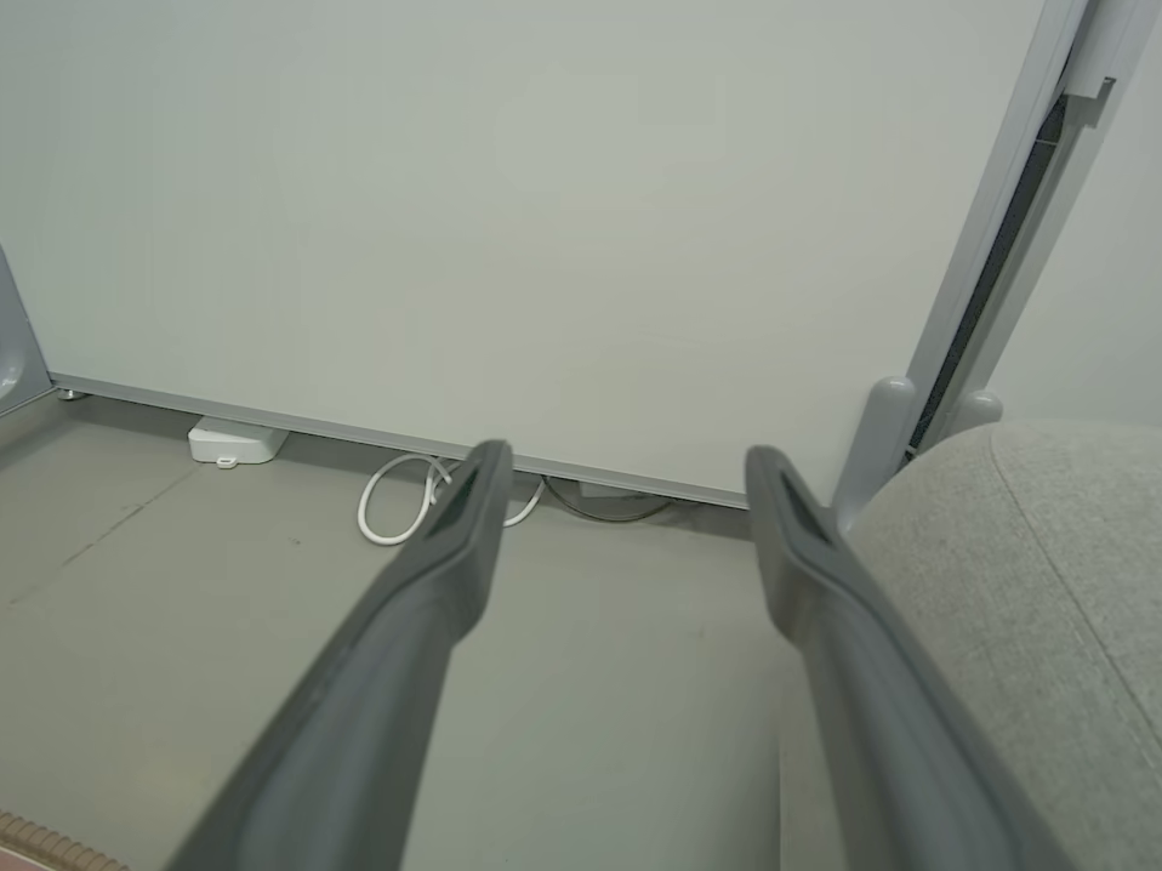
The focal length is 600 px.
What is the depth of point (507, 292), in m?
0.563
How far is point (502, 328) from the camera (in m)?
0.582
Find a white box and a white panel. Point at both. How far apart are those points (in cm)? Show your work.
White box: pixel (231, 442), depth ≈ 69.9 cm
White panel: pixel (468, 180), depth ≈ 51.4 cm
Offset across the image ≈ 40.7 cm
Depth offset = 69.9 − 51.4 = 18.5 cm
Total distance = √(offset across the image² + depth offset²) = √(40.7² + 18.5²) = 44.7 cm
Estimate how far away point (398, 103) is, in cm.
48.8
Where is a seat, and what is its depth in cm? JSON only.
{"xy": [1137, 604], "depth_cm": 17.7}
